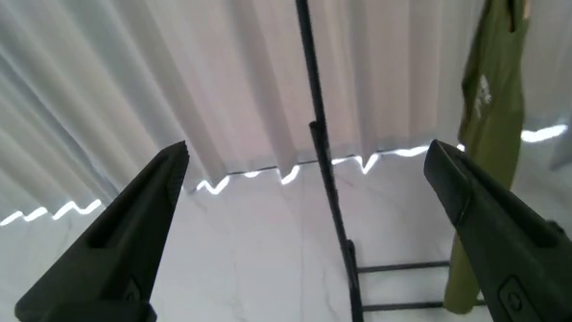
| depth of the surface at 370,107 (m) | 1.438 |
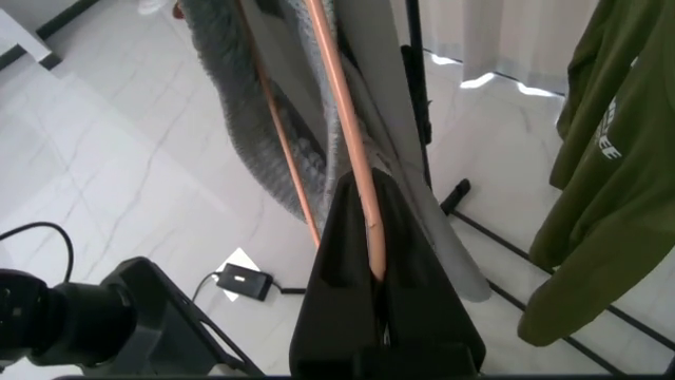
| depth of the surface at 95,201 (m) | 1.992 |
